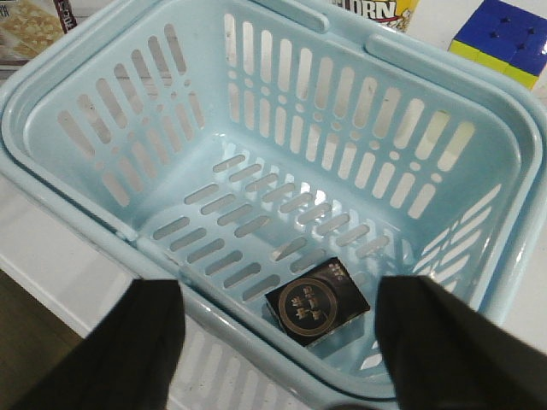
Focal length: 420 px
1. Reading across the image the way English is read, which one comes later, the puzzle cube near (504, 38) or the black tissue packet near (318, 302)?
The puzzle cube.
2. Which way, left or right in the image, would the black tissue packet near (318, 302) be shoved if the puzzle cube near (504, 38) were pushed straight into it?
Left.
